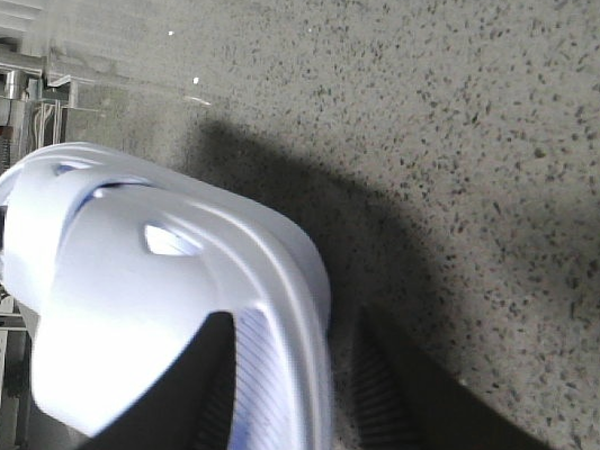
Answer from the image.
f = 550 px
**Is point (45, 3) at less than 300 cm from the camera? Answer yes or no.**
Yes

